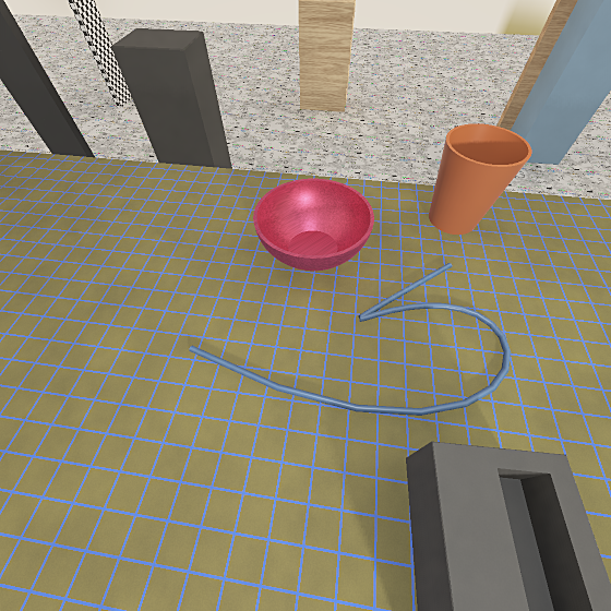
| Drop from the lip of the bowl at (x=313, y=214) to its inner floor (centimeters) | 4.7 |
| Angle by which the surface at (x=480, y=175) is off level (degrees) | 83 |
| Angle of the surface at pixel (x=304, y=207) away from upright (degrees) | 37 |
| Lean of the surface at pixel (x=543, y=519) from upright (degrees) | 0 |
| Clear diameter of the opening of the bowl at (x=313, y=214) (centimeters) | 11.5 |
